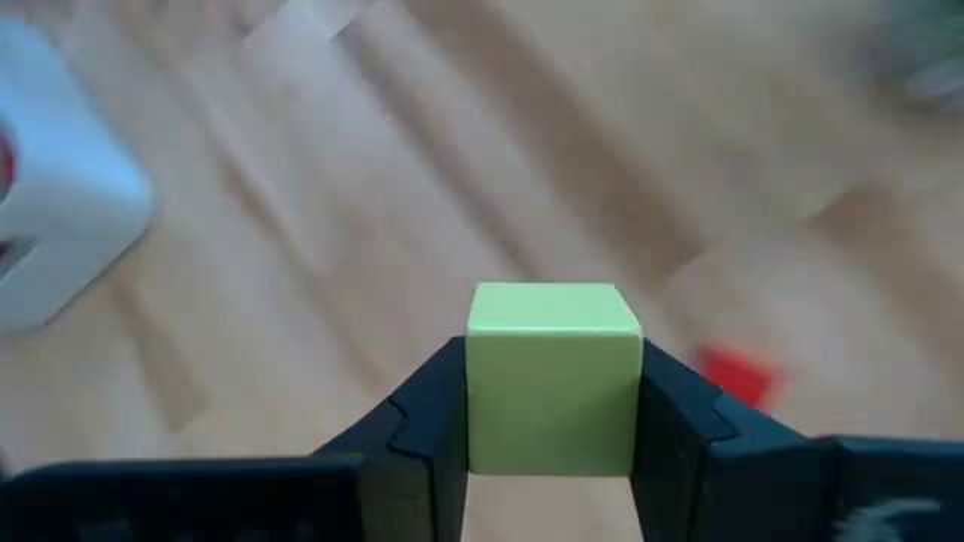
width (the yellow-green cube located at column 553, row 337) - 3.0 cm
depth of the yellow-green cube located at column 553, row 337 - 8.5 cm
